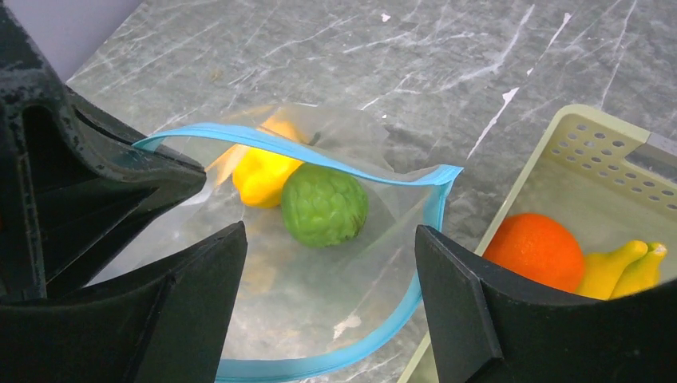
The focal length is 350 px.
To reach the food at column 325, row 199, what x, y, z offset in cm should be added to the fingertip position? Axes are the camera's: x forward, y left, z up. (13.9, 1.0, 1.0)
